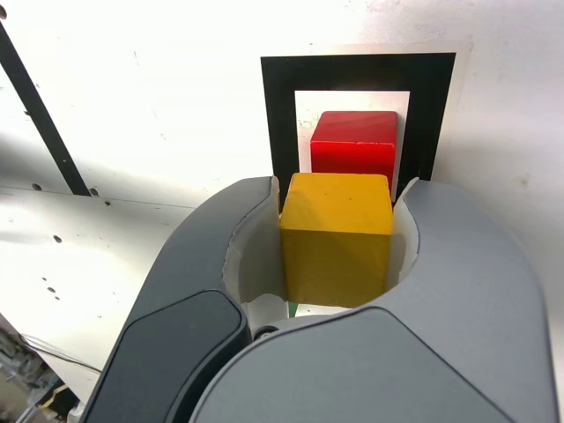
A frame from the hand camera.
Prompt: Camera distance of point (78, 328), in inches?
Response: About 18.8 inches

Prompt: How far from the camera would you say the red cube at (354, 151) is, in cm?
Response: About 16.1 centimetres

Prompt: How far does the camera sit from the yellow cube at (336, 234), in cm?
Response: About 11.6 centimetres

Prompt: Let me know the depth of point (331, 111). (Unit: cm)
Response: About 19.2 centimetres

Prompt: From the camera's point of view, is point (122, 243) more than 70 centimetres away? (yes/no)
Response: No

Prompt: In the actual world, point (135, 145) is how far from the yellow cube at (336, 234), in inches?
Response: About 7.4 inches

